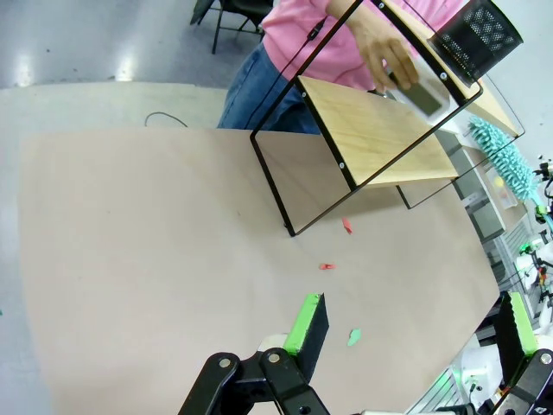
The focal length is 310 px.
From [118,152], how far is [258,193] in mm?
255

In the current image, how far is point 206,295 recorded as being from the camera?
0.416 metres

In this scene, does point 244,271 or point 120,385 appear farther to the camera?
point 244,271

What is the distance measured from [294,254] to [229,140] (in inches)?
9.77

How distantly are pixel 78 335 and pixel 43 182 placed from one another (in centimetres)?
20.4

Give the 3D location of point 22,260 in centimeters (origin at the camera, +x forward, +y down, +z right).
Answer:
(26.7, 4.2, -29.7)

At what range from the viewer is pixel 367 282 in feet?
1.828

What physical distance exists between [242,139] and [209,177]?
122 mm

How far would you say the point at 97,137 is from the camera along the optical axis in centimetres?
41.5

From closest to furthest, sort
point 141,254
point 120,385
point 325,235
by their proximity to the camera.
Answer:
1. point 120,385
2. point 141,254
3. point 325,235

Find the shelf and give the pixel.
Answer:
[380,130]

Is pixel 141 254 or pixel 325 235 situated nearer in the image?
pixel 141 254

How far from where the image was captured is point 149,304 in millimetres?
368

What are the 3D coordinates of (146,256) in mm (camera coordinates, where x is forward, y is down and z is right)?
(399, 45, -187)

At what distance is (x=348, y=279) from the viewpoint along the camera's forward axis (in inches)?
21.14

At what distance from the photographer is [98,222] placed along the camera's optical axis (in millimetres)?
365

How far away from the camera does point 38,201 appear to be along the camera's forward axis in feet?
1.014

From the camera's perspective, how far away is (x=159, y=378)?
0.325m
